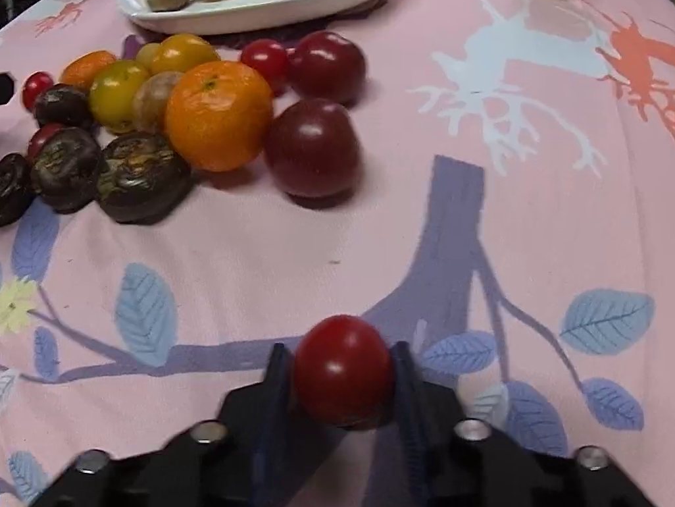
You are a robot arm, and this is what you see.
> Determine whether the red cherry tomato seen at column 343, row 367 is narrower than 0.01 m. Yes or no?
No
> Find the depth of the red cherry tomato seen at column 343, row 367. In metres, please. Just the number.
0.103
